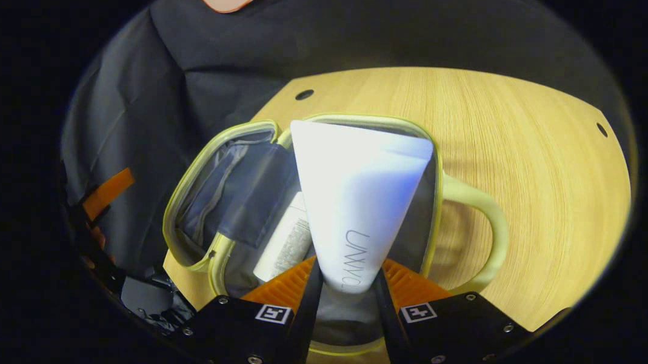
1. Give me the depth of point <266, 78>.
~54.0 centimetres
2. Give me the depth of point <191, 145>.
~63.2 centimetres
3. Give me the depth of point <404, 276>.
~10.5 centimetres
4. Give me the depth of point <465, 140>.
~22.3 centimetres
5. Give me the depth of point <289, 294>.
~9.3 centimetres
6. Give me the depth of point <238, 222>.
~20.6 centimetres
